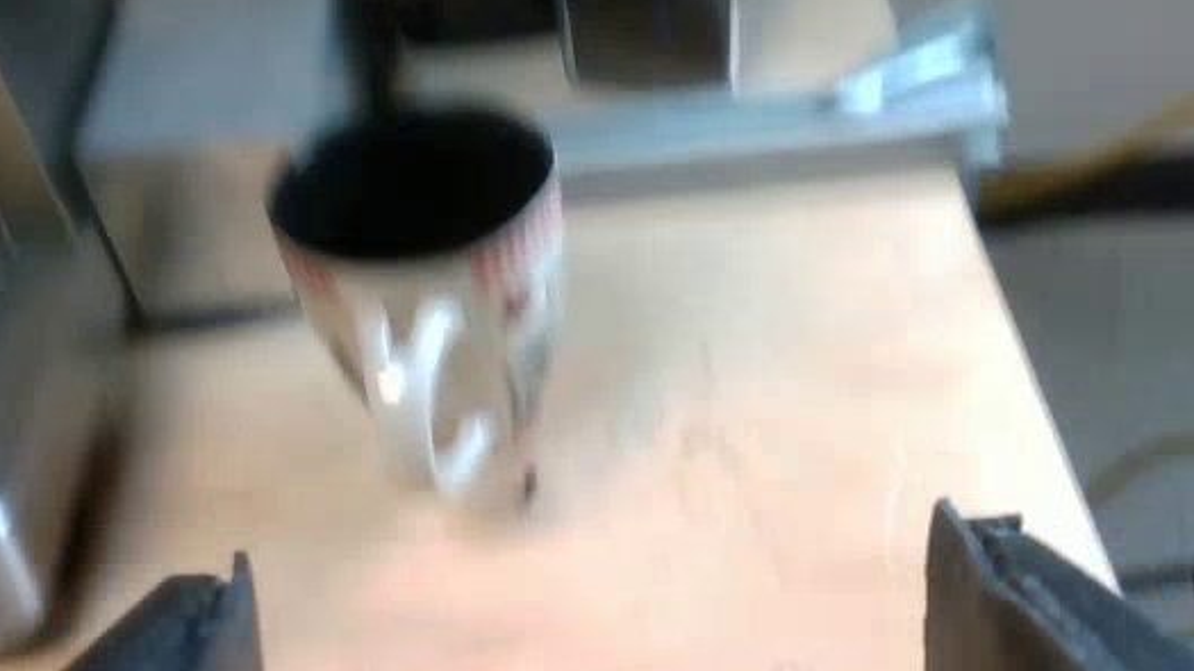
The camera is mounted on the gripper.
wondering how long the white mug is
[A] 113mm [B] 190mm [C] 318mm

A

Which of the grey block or the white mug is the shorter distance from the camera?
[A] the white mug [B] the grey block

A

Teleop here, how wide is the white mug so I can set the jaws?
[A] 35mm [B] 74mm

B

What's the spatial distance between the white mug at [433, 278] and the grey block at [228, 73]?
[A] 340mm [B] 683mm [C] 169mm

C

